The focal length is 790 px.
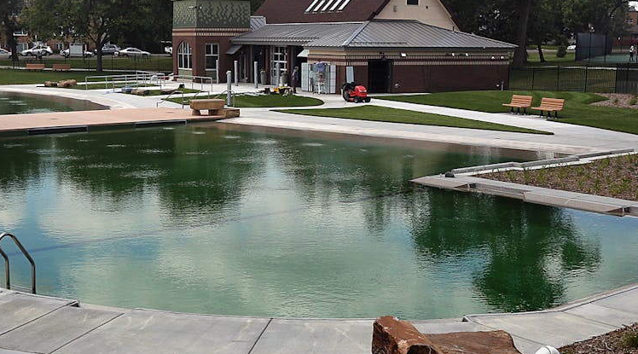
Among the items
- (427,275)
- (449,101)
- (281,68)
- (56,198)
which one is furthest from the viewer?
(281,68)

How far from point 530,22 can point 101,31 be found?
41.1m

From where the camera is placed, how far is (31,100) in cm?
4753

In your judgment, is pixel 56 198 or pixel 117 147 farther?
pixel 117 147

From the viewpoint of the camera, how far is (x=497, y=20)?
7326 centimetres

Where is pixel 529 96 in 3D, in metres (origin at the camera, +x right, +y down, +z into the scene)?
(10.24, -3.91, 38.84)

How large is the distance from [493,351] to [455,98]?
38.4 meters

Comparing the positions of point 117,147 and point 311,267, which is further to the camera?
point 117,147

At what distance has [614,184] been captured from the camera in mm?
19929

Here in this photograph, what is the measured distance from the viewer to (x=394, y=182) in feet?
69.9

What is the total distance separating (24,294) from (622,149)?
20728 mm

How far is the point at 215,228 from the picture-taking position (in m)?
16.0

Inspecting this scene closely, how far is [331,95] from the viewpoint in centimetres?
4926

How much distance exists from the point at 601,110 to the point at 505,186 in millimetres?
21471

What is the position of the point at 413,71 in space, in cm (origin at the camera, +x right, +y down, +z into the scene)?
(599, -675, 5052)

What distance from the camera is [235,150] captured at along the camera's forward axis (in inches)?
1083

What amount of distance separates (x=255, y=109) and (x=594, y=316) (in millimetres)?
32976

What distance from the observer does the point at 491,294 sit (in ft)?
39.5

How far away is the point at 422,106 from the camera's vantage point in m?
42.7

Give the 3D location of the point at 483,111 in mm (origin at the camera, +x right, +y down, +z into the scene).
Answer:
(8193, -3285, 39728)

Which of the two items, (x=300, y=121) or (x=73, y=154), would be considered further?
(x=300, y=121)

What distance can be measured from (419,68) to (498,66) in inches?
268

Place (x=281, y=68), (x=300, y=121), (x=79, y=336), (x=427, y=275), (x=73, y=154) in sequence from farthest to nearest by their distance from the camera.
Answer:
(x=281, y=68)
(x=300, y=121)
(x=73, y=154)
(x=427, y=275)
(x=79, y=336)
